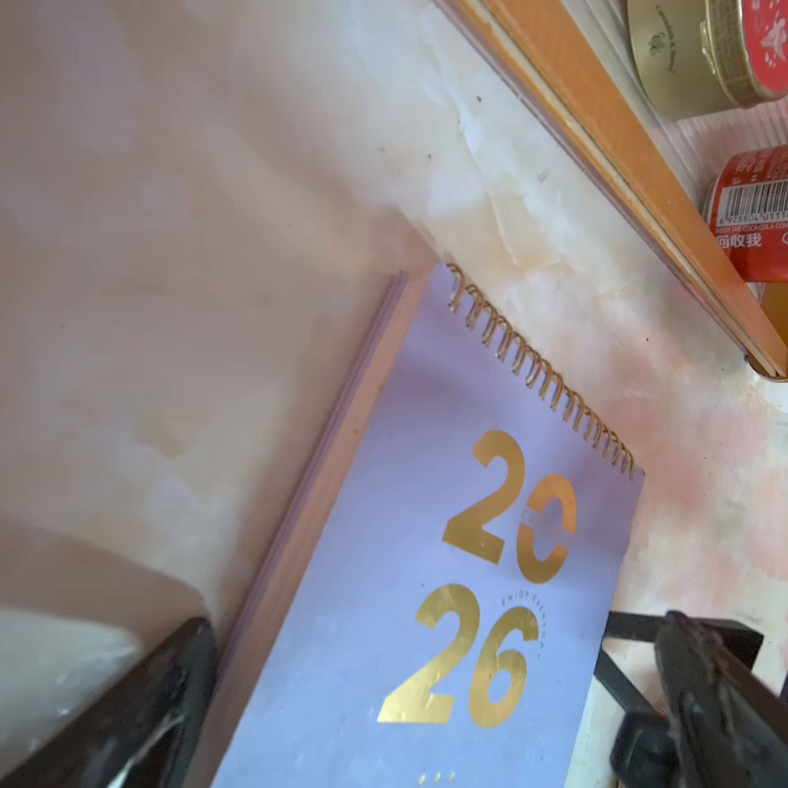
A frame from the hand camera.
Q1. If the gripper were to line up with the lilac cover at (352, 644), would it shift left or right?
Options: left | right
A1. left

